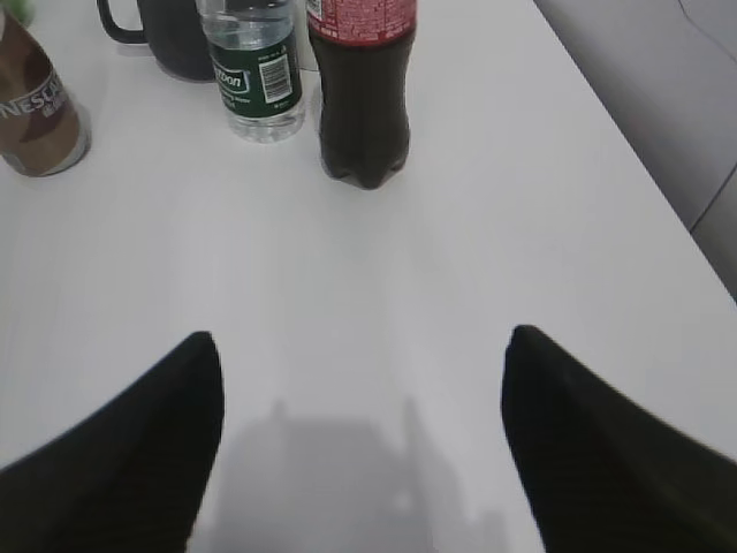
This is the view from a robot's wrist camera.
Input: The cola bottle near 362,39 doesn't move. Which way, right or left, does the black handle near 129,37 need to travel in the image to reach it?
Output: Right.
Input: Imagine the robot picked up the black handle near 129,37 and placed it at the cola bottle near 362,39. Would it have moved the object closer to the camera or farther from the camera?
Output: Closer.
